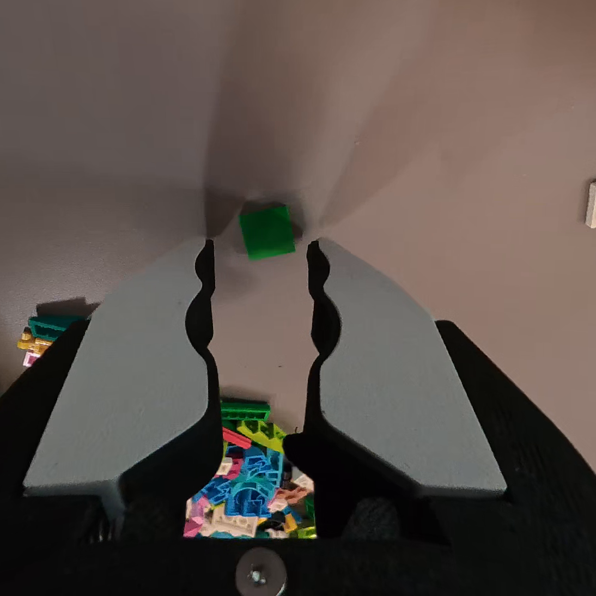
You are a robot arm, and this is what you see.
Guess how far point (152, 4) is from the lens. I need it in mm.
The camera is 103 mm from point (152, 4).
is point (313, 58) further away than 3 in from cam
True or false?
True
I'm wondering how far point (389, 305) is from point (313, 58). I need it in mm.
It's about 70 mm.
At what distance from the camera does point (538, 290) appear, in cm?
Approximately 17.7 cm.
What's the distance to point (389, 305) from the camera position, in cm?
That's 10.1 cm.
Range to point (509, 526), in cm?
Approximately 6.3 cm.
